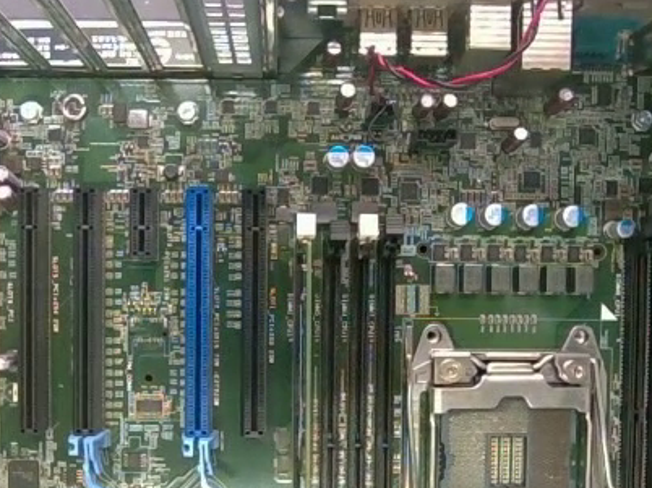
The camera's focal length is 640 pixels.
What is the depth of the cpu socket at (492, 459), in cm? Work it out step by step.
Physical size: about 7.7 cm
Endpoints: (404, 459), (610, 459)
Size in the image = 610 - 404 = 206 px
Distance from the camera = focal length * physical size / size in the image = 640 * 7.7 / 206 = 23.9 cm
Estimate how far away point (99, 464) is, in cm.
23.6
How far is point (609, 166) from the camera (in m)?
0.24
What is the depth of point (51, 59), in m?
0.23
